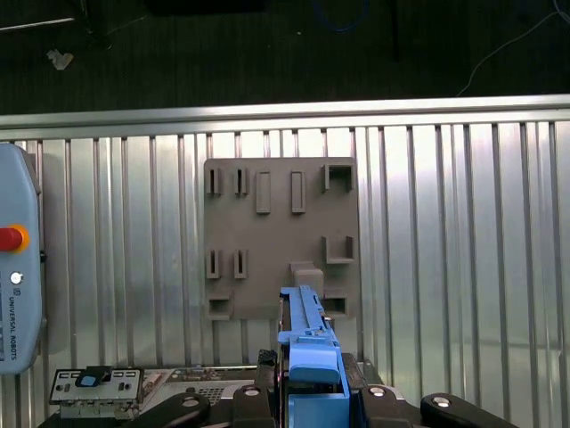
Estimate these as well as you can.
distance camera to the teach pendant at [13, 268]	17.4 inches
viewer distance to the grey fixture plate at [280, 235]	18.7 inches
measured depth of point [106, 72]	51.4 inches
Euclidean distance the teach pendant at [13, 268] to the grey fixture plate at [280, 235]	13.5 inches
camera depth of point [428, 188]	19.2 inches
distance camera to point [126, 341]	19.1 inches
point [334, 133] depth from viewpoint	19.2 inches
